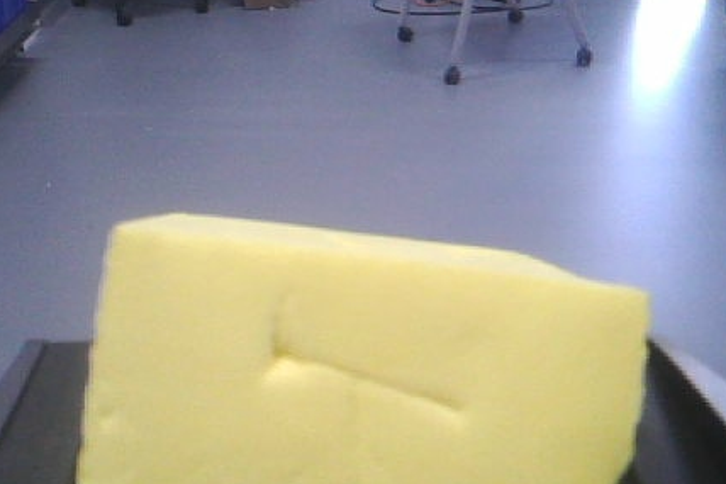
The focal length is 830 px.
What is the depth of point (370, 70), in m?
2.951
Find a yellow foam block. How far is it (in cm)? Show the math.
Location: (333, 415)
Opposite edges: (88, 404), (630, 449)
Span in pixels = √((630 - 88)² + (449 - 404)²) = 544 px
Actual span ≈ 5.3 cm
Distance from the camera = focal length × actual span / span in pixels = 830 × 5.3 / 544 = 8.1 cm
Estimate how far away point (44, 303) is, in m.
1.840
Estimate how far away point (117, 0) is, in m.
3.709
